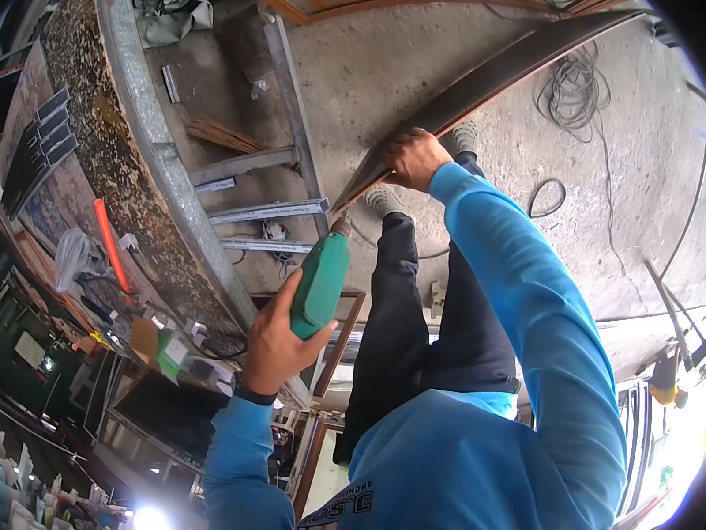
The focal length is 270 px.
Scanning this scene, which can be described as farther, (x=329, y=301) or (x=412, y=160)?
(x=412, y=160)

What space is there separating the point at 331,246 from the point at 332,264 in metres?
0.030

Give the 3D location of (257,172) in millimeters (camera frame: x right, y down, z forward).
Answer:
(-412, -408, 1092)

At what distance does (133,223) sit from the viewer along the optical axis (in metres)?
0.332

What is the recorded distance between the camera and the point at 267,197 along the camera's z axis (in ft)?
3.874

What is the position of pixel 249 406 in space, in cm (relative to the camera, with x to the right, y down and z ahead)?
(-13.4, 18.9, 30.6)

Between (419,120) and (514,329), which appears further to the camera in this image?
(419,120)

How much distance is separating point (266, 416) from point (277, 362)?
0.092 meters

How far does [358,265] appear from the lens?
137.0cm

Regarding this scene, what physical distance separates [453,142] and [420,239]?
1.581 ft

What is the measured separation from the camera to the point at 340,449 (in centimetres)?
51.9

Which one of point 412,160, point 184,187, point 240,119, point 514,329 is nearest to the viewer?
point 514,329

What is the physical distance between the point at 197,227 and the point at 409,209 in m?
0.866

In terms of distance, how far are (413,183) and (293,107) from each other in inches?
22.06

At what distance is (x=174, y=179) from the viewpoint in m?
0.306

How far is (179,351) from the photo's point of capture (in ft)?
1.913

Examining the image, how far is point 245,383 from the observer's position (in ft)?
1.053

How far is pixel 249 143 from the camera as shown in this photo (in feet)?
3.251

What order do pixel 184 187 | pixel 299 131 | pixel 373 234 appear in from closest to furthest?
pixel 184 187
pixel 299 131
pixel 373 234

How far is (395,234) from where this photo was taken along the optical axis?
3.104ft

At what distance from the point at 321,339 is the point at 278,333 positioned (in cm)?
5.9

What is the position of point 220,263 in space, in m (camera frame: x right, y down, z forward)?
(-0.223, -0.004, 0.422)
